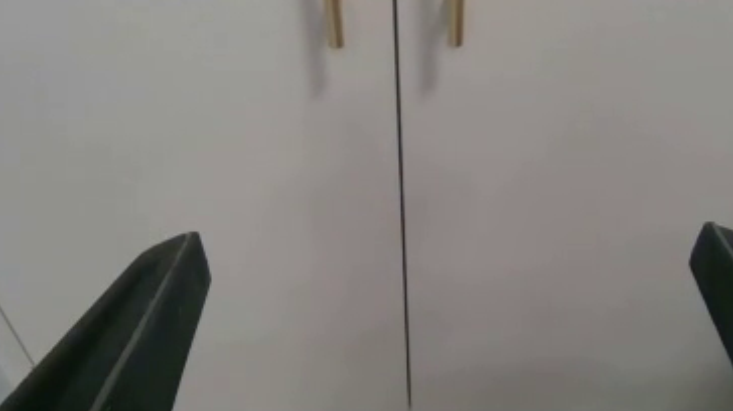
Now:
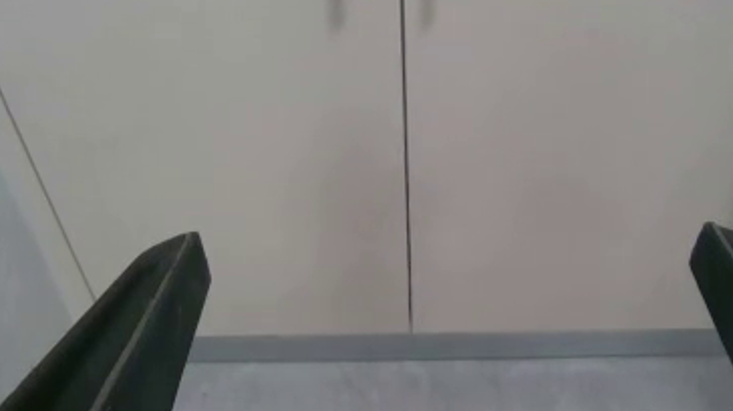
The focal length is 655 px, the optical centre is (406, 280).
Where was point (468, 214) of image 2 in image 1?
[476, 298]
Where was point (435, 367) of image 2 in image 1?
out of view
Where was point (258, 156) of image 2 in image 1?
[228, 237]
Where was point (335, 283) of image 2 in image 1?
[322, 369]
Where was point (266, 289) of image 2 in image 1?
[243, 375]
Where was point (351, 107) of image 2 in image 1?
[337, 184]
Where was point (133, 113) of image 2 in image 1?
[76, 192]
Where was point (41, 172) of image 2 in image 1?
out of view
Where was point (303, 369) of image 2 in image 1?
out of view
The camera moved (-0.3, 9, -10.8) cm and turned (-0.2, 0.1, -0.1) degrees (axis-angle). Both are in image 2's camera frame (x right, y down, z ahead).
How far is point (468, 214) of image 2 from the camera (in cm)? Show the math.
Same point in image 1: (476, 298)
Lens distortion: small
With the camera's turn undone = (476, 298) rotated by (0.2, -0.1, 0.1) degrees = (475, 296)
Parallax in y = 296 - 214 = 82 px
Pixels from centre = 296 - 280 = 16 px
Depth = (focal length * move down - pixels from centre * move ahead) / parallax = (655 * 9 - 16 * (-10.8)) / 82 = (5895 - (-172.8)) / 82 = 6067.8 / 82 = 74.0 cm
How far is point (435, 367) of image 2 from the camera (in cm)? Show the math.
Same point in image 1: out of view, so can't triangulate
Estimated depth: about 99.4 cm
